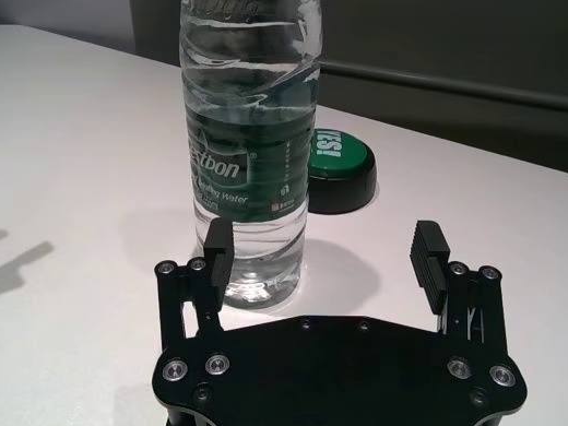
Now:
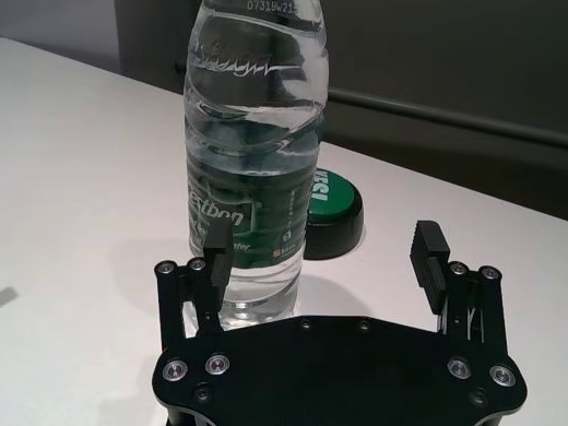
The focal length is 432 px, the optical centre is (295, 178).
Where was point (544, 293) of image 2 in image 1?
[557, 247]
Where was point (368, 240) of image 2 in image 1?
[380, 199]
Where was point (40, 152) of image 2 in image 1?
[61, 130]
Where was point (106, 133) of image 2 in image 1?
[122, 111]
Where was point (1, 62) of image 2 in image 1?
[20, 49]
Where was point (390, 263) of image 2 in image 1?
[401, 222]
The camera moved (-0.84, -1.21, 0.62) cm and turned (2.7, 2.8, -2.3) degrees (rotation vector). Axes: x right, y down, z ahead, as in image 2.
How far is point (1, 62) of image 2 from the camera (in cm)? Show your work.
Match in image 1: (20, 49)
Lens distortion: small
With the camera's turn undone = (20, 49) rotated by (-2.7, -2.8, 2.3) degrees = (-1, 56)
Disparity in y = 56 - 62 = -6 px, too small to triangulate
Depth by eye ≈ 57.2 cm
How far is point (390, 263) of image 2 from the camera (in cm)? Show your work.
Match in image 1: (401, 222)
Lens distortion: small
With the camera's turn undone = (401, 222) rotated by (-2.7, -2.8, 2.3) degrees = (377, 246)
Disparity in y = 246 - 263 = -17 px
Pixels from centre = 246 - 178 = 68 px
Depth = (focal length × move down - pixels from centre × move ahead) / disparity = (432 × (-1.21) - 68 × 0.62) / (-17) = (-522.72 - 42.16) / (-17) = -564.88 / (-17) = 33.2 cm
